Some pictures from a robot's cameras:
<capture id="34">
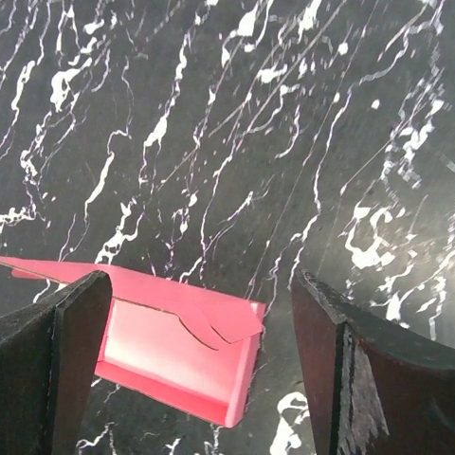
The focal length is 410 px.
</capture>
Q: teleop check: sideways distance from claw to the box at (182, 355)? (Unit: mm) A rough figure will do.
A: 19 mm left.
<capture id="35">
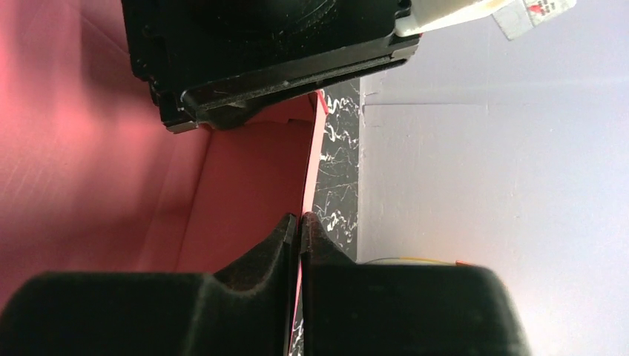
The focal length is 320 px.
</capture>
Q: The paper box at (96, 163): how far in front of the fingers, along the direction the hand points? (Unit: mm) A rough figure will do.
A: Approx. 14 mm.
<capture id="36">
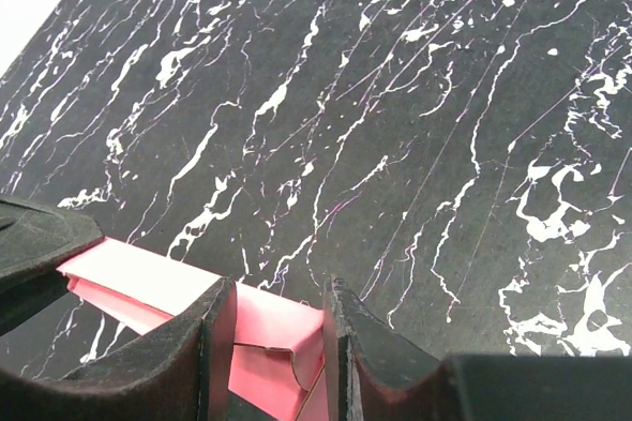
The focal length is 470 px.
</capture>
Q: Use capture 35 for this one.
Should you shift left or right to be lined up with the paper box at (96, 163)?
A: Left.
